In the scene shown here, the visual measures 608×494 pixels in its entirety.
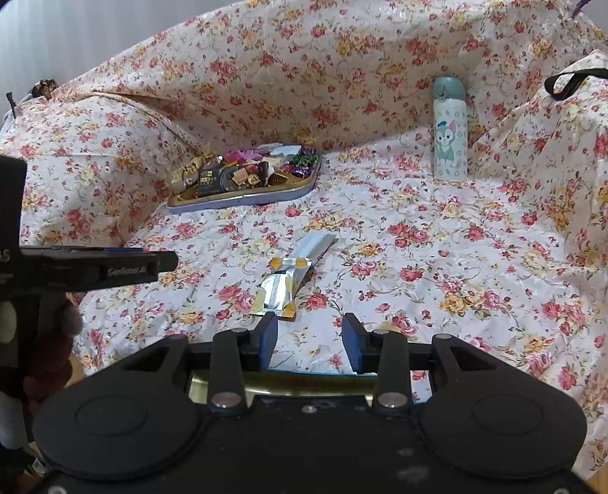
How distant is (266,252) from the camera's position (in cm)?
38.6

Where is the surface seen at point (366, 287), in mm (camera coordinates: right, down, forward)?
(60, 42, 306)

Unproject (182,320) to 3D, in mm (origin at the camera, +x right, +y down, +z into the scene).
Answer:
(-155, 86, 308)

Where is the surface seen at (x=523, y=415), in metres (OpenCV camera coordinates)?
(0.046, 0.036, 0.041)

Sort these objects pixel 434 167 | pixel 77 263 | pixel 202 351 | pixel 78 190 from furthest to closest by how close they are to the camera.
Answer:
pixel 434 167 → pixel 78 190 → pixel 77 263 → pixel 202 351

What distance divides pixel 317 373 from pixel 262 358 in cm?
14.3

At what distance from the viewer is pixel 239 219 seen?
0.470 m

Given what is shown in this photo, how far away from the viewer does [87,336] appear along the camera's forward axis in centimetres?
30.9

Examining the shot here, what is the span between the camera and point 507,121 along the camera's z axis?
374 millimetres

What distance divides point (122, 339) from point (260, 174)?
13.81 inches

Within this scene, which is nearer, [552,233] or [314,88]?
[552,233]

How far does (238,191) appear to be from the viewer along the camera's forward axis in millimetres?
482

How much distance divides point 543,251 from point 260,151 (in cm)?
54.5

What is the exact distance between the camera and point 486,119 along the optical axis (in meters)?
0.417

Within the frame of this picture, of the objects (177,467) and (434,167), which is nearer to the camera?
(177,467)

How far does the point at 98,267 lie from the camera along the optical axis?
5.07 inches

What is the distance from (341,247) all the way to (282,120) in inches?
14.06

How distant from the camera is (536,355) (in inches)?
7.13

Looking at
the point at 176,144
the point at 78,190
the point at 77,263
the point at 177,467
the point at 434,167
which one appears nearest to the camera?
the point at 177,467

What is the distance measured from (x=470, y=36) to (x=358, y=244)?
41.8cm

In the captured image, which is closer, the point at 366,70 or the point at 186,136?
the point at 366,70

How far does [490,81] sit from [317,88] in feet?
1.081

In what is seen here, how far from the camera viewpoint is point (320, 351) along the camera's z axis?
0.813 ft
